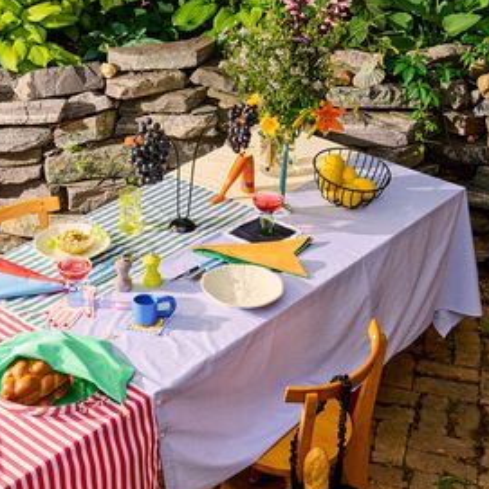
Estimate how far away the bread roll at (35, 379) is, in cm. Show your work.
Endpoints: (0, 382), (71, 382)
Physical size ≈ 21.1 cm
Size in the image = 71 − 0 = 71 px
Focal length ≈ 1000 px
Depth = focal length × physical size ÷ size in the image = 1000 × 21.1 ÷ 71 = 297.2 cm
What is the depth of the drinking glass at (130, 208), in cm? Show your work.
Endpoints: (129, 186), (131, 236)
Physical size ≈ 19.0 cm
Size in the image = √((131 − 129)² + (236 − 186)²) = 50 px
Depth = focal length × physical size ÷ size in the image = 1000 × 19.0 ÷ 50 = 380.0 cm
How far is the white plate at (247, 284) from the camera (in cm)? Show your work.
Endpoints: (200, 284), (284, 291)
Physical size ≈ 29.9 cm
Size in the image = √((284 − 200)² + (291 − 284)²) = 84 px
Depth = focal length × physical size ÷ size in the image = 1000 × 29.9 ÷ 84 = 356.0 cm
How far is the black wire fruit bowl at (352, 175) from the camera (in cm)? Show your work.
Endpoints: (314, 177), (391, 177)
Physical size ≈ 30.7 cm
Size in the image = 391 − 314 = 77 px
Depth = focal length × physical size ÷ size in the image = 1000 × 30.7 ÷ 77 = 398.7 cm
